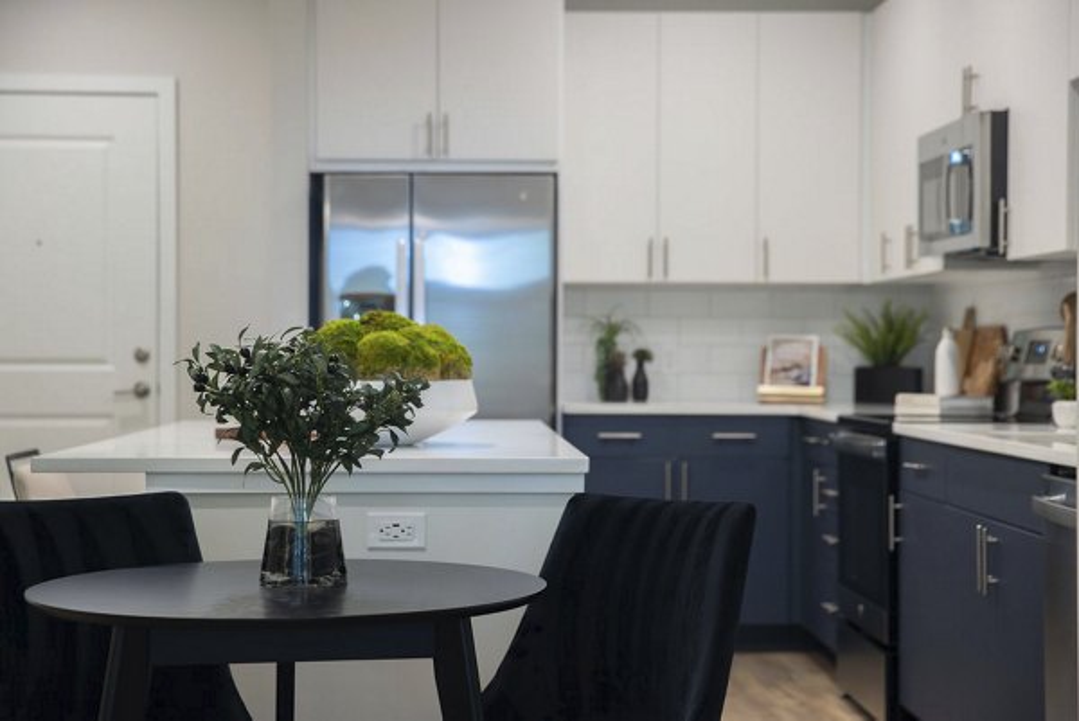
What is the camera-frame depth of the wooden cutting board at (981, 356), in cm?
510.2
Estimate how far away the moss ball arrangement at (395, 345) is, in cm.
307.6
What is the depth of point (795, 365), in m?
6.051
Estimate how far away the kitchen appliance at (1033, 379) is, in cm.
464.1
